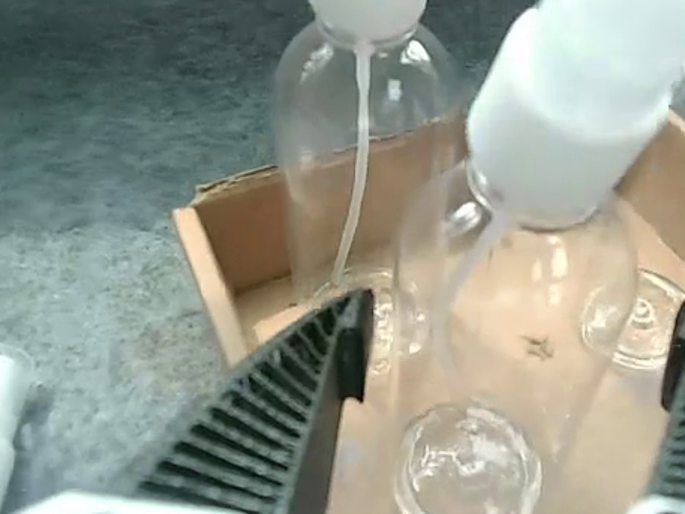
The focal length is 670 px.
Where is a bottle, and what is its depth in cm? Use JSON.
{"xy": [367, 86], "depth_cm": 13.2}
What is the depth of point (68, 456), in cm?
16.7
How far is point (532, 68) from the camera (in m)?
0.078
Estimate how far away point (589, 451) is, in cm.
17.6
